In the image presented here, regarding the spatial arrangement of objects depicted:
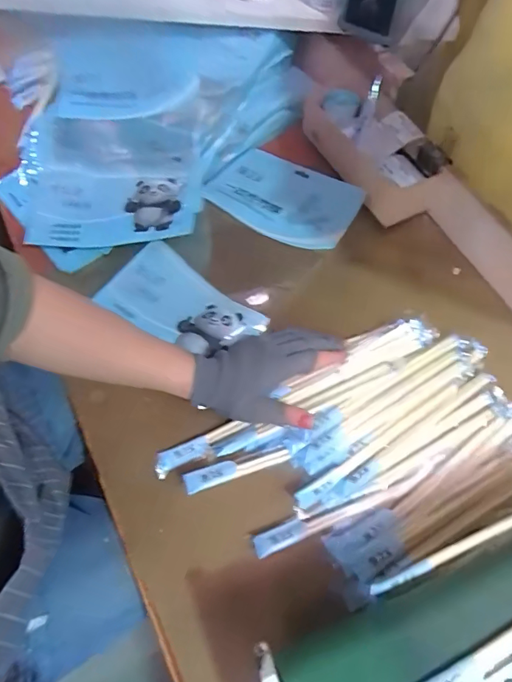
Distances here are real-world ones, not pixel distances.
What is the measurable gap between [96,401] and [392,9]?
21.87 inches

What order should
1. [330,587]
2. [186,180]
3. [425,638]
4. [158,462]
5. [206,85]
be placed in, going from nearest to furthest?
[425,638]
[330,587]
[158,462]
[186,180]
[206,85]

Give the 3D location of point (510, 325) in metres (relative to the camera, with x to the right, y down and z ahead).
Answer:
(0.297, -0.018, 0.544)

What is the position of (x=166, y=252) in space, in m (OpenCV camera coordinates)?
(-0.114, -0.113, 0.593)

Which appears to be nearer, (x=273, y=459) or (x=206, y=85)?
(x=273, y=459)

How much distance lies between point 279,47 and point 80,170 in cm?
32.7

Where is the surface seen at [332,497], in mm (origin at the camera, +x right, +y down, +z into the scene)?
(74, 151, 452)

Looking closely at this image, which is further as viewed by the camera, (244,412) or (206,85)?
(206,85)

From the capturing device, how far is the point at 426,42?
1.945 ft

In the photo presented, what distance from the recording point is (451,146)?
56.9 centimetres

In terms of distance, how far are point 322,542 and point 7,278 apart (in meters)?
0.36

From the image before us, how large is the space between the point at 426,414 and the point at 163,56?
23.58 inches

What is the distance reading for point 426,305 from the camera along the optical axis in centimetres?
55.1

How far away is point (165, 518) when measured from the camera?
1.521ft

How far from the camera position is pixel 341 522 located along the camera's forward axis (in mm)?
443

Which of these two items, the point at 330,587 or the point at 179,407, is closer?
the point at 330,587

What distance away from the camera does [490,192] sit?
50.2cm

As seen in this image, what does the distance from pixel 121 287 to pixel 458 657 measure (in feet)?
1.56

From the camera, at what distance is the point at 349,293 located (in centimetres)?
56.9

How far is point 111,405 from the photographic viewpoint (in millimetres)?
510

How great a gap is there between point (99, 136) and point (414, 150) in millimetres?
415

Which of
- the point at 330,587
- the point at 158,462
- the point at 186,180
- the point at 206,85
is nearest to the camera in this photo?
the point at 330,587

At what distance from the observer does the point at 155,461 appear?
1.583 ft
